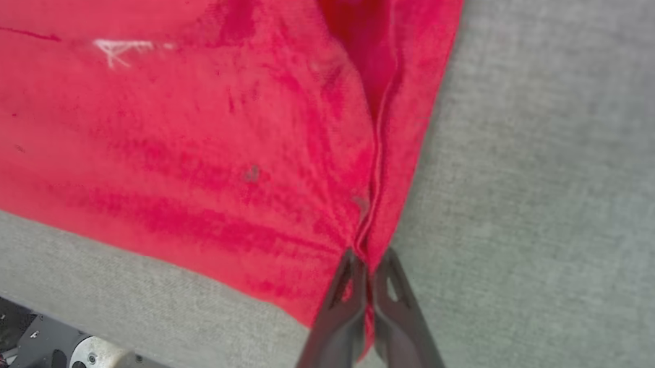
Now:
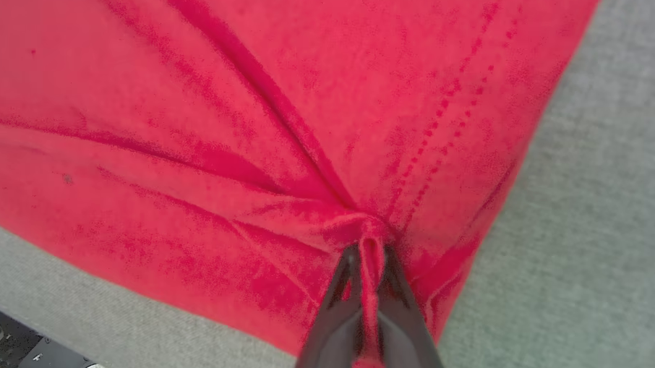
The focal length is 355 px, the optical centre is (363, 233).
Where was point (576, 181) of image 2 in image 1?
[481, 124]
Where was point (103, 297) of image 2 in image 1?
[67, 264]
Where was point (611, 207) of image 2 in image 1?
[515, 147]
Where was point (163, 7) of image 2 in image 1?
out of view
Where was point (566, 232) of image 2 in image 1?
[474, 173]
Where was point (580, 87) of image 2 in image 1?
[481, 30]
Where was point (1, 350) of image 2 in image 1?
out of view
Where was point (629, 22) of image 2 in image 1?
out of view
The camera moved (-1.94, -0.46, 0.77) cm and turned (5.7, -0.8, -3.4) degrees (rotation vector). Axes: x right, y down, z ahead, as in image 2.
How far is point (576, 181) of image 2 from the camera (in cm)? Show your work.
Same point in image 1: (481, 124)
Lens distortion: small
Without the rotation = (481, 124) rotated by (-5.7, 0.8, 3.4) degrees = (489, 168)
Shift in x = 489 - 576 = -87 px
Pixels from centre = 489 - 363 = 126 px
Depth = (focal length × move right - pixels from centre × move ahead) / shift = (355 × (-1.94) - 126 × 0.77) / (-87) = (-688.7 - 97.02) / (-87) = -785.72 / (-87) = 9.0 cm
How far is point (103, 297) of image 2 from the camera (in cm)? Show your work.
Same point in image 1: (67, 264)
Lens distortion: too large to triangulate
Depth by eye ≈ 13.0 cm
